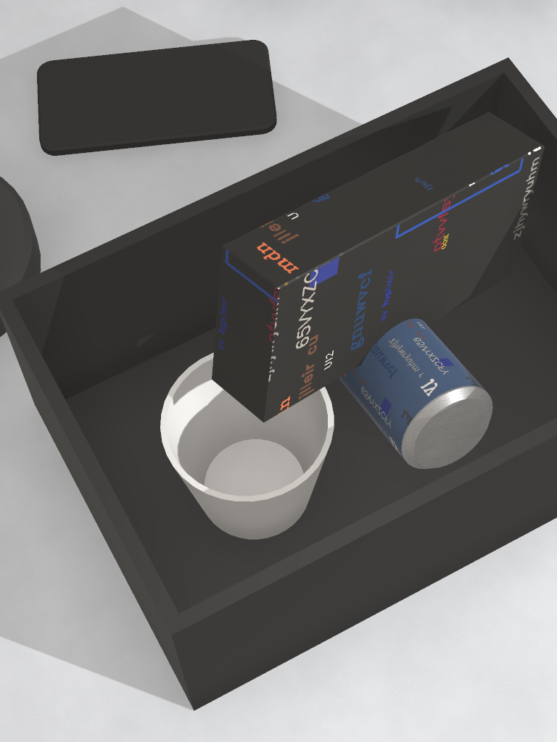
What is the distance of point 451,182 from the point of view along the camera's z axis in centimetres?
75.7

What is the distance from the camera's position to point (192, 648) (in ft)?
2.319

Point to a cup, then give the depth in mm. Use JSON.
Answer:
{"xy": [244, 453], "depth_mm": 844}

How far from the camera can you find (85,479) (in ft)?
2.431

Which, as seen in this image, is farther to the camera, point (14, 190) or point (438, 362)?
point (14, 190)

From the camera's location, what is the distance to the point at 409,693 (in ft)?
2.577

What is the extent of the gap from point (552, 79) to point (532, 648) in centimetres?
37.0

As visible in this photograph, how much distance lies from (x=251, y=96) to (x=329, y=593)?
35.4 cm

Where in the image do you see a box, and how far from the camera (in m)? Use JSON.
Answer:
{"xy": [370, 262], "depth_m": 0.731}

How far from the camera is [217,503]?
761 mm

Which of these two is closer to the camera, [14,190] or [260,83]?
[14,190]

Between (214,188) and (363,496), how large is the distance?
22.3 centimetres

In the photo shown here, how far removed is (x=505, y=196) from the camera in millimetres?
788

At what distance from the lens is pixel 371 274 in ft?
2.422

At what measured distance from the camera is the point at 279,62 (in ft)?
3.215

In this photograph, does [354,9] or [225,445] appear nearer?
[225,445]

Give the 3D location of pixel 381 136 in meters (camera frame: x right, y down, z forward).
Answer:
(0.054, -0.123, 0.811)

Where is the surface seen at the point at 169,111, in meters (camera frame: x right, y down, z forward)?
(-0.067, -0.160, 0.955)

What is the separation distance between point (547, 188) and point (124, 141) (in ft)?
0.878
